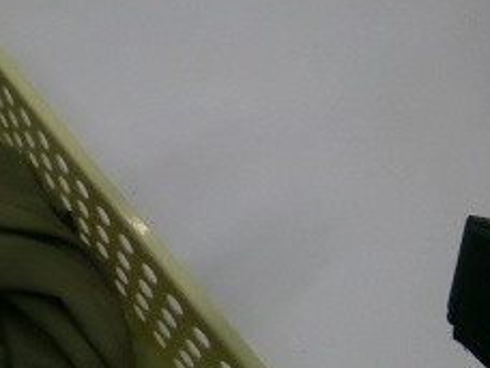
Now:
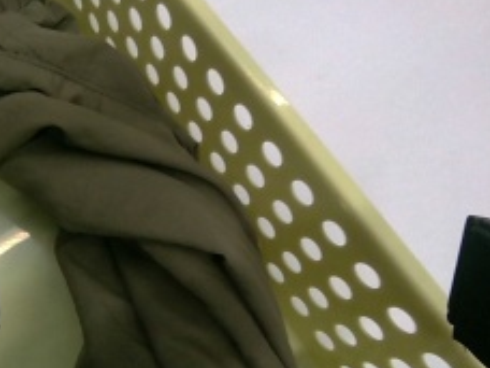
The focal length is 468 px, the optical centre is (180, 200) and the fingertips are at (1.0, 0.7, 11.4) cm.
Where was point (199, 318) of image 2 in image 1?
[51, 351]
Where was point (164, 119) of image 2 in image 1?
[41, 195]
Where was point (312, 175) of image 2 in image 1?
[152, 261]
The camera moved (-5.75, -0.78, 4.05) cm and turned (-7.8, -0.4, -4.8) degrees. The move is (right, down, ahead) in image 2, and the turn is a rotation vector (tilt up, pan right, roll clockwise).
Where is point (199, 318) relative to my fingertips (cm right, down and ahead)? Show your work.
Same point in image 1: (51, 351)
Lens distortion: small
Without the rotation = (51, 351) rotated by (7.8, 0.4, 4.8) degrees = (49, 272)
Shift in x = 49 - 199 = -150 px
Pixels from centre = 49 - 180 = -131 px
Depth = (focal length · move right - pixels from centre · move ahead) / shift = (468 · (-5.75) - (-131) · 4.05) / (-150) = (-2691 - (-530.55)) / (-150) = -2160.45 / (-150) = 14.4 cm
Right of the camera = (x - centre x) · depth / focal length = (199 - 180) · 14.4 / 468 = 0.6 cm
Down from the camera = (y - centre y) · depth / focal length = (318 - 200) · 14.4 / 468 = 3.6 cm
From the fingertips = (right, down, depth) - fingertips = (0.6, 3.6, 14.4) - (1.0, 0.7, 11.4) = (-0.4, 2.9, 3.0) cm
Between the fingers? no
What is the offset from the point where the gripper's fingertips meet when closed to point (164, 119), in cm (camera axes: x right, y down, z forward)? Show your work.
Same point in image 1: (41, 195)
Lens distortion: small
Without the rotation = (41, 195) rotated by (7.8, 0.4, 4.8) degrees = (46, 119)
Shift in x = 46 - 164 = -118 px
Pixels from centre = 46 - 180 = -134 px
Depth = (focal length · move right - pixels from centre · move ahead) / shift = (468 · (-5.75) - (-134) · 4.05) / (-118) = (-2691 - (-542.7)) / (-118) = -2148.3 / (-118) = 18.2 cm
Right of the camera = (x - centre x) · depth / focal length = (164 - 180) · 18.2 / 468 = -0.6 cm
Down from the camera = (y - centre y) · depth / focal length = (119 - 200) · 18.2 / 468 = -3.1 cm
From the fingertips = (right, down, depth) - fingertips = (-0.6, -3.1, 18.2) - (1.0, 0.7, 11.4) = (-1.6, -3.8, 6.8) cm
Between the fingers? no
